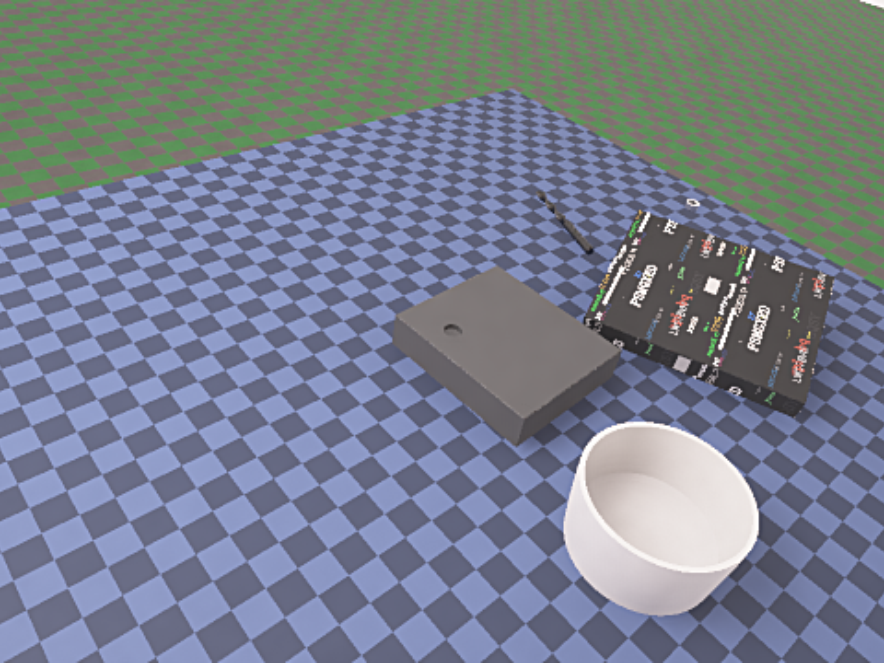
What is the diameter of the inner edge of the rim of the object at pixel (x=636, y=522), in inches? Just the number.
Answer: 3
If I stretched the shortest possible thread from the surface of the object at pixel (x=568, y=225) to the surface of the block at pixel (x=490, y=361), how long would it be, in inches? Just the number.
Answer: 3
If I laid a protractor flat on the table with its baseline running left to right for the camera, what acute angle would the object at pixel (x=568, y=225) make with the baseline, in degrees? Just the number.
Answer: 70
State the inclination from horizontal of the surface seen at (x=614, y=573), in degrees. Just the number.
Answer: 86
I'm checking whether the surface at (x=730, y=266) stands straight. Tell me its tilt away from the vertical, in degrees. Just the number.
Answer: 77
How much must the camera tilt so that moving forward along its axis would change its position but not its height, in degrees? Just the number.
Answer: 41
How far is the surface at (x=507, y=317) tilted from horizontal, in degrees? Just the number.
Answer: 0
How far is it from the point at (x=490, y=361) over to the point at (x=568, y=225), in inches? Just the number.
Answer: 7
